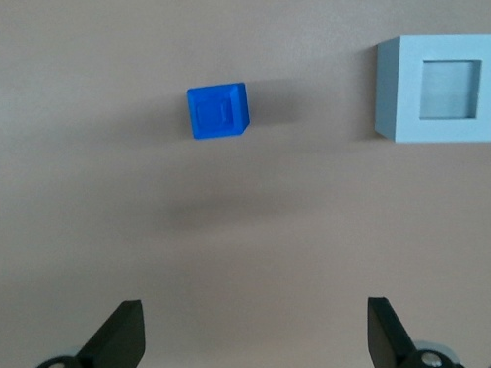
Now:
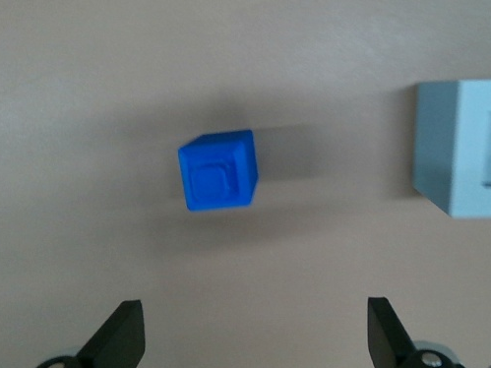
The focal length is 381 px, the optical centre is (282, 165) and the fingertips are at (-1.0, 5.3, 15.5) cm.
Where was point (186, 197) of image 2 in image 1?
[193, 127]
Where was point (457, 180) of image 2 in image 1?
[399, 114]
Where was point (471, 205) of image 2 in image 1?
[410, 133]
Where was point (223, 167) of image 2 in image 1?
[222, 103]
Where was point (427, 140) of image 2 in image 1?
[382, 88]
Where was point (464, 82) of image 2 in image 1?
[403, 36]
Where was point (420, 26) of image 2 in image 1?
out of view
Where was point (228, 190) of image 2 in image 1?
[225, 121]
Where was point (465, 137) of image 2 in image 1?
[405, 79]
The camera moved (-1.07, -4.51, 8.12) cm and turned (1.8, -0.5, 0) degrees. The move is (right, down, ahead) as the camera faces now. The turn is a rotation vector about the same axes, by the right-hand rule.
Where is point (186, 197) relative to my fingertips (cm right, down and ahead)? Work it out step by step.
In image 1: (193, 127)
Lens distortion: small
Corrected for the turn = (193, 127) rotated by (-1.8, 0.5, 0) degrees = (197, 139)
Disparity in y = 139 − 197 = -58 px
Pixels from centre = 139 − 165 = -26 px
Depth = (focal length × move down − pixels from centre × move ahead) ÷ disparity = (381 × (-4.51) − (-26) × 8.12) ÷ (-58) = (-1718.31 − (-211.12)) ÷ (-58) = -1507.19 ÷ (-58) = 26.0 cm
Right of the camera = (x − centre x) × depth ÷ focal length = (186 − 282) × 26.0 ÷ 381 = -6.6 cm
Down from the camera = (y − centre y) × depth ÷ focal length = (197 − 165) × 26.0 ÷ 381 = 2.2 cm
From the fingertips = (right, down, depth) − fingertips = (-6.6, 2.2, 26.0) − (-1.0, 5.3, 15.5) = (-5.6, -3.1, 10.5) cm
Is that point where the fingertips would close? no
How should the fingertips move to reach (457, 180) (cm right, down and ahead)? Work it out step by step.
In image 1: (399, 114)
Lens distortion: small
Corrected for the turn = (399, 114) rotated by (-1.8, 0.5, 0) degrees = (402, 126)
Disparity in x = 402 − 457 = -55 px
Pixels from centre = 402 − 282 = 120 px
Depth = (focal length × move right − pixels from centre × move ahead) ÷ disparity = (381 × (-1.07) − 120 × 8.12) ÷ (-55) = (-407.67 − 974.4) ÷ (-55) = -1382.07 ÷ (-55) = 25.1 cm
Right of the camera = (x − centre x) × depth ÷ focal length = (457 − 282) × 25.1 ÷ 381 = 11.5 cm
Down from the camera = (y − centre y) × depth ÷ focal length = (180 − 165) × 25.1 ÷ 381 = 1.0 cm
From the fingertips = (right, down, depth) − fingertips = (11.5, 1.0, 25.1) − (-1.0, 5.3, 15.5) = (12.5, -4.3, 9.6) cm
Is that point where the fingertips would close? no
